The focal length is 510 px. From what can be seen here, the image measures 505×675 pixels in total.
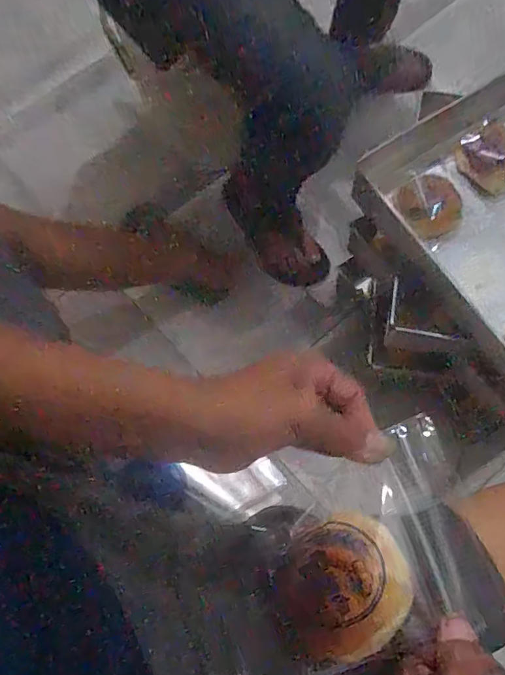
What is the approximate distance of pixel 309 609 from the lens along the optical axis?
304 mm

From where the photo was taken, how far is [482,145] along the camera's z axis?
0.74 metres

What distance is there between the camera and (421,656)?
276mm

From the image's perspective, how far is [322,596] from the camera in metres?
0.30

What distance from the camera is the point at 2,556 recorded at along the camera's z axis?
0.30 meters

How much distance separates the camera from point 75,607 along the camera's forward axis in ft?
1.00

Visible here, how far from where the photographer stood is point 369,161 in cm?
73.9

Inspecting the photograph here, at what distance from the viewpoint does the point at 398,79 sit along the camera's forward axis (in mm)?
1089

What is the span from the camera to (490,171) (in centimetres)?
74.7
